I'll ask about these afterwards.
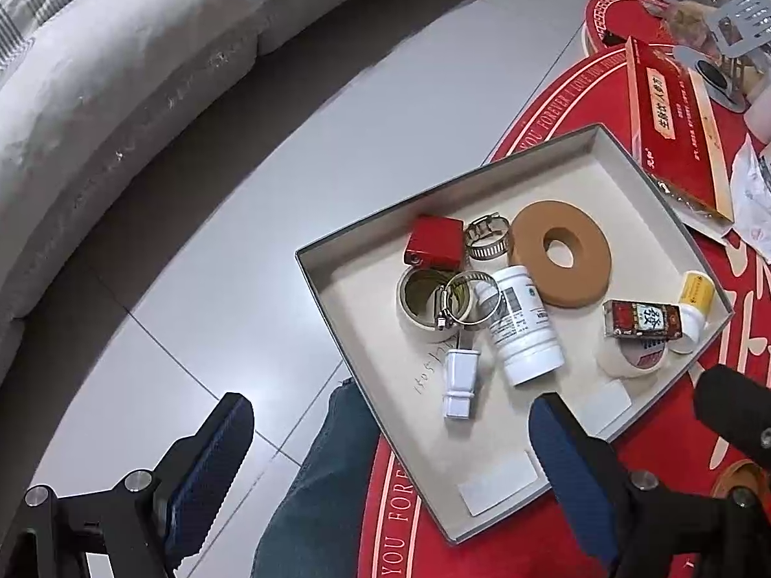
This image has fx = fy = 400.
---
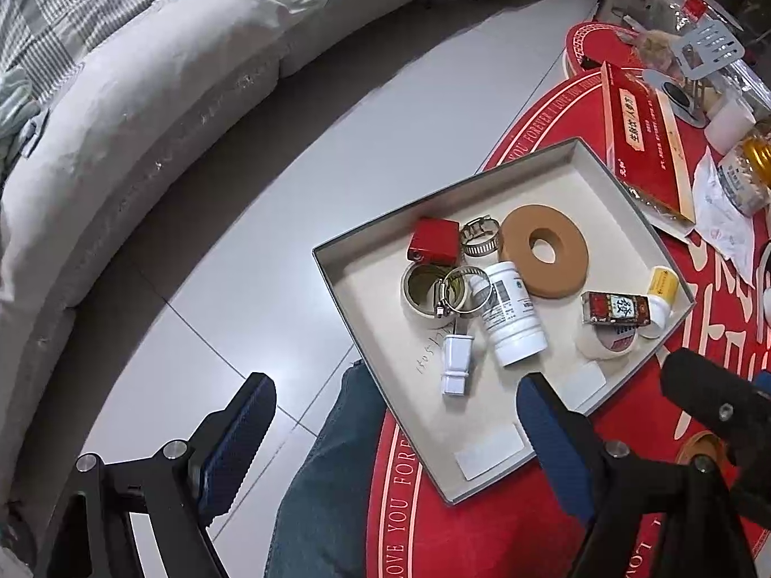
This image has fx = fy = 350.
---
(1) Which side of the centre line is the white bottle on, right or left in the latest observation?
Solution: right
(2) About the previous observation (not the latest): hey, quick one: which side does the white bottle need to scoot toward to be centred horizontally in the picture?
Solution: left
